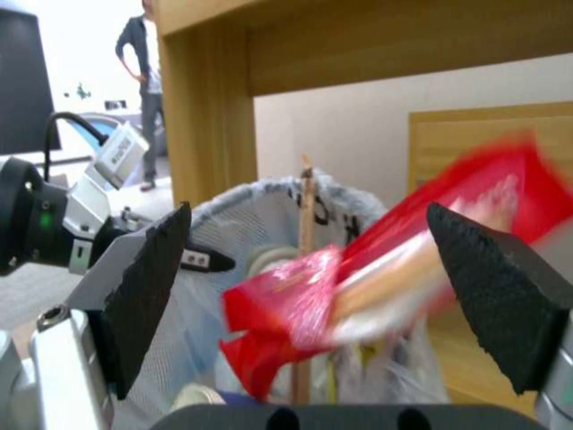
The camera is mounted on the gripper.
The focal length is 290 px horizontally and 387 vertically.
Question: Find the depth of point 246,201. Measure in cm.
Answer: 27.5 centimetres

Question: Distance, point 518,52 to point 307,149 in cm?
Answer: 80.0 centimetres

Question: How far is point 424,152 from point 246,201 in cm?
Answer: 35.2 centimetres

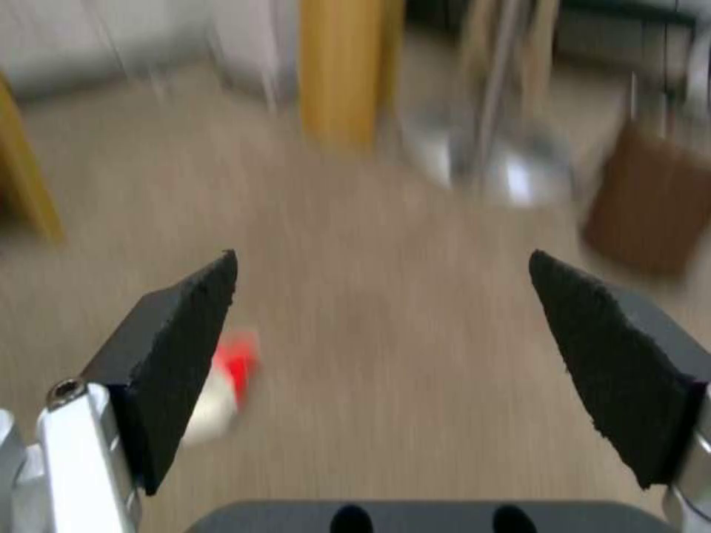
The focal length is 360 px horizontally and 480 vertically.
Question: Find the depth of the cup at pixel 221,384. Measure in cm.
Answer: 50.8 centimetres

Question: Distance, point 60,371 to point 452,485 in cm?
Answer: 59.7 centimetres

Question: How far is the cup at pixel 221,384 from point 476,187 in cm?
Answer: 81.4 centimetres

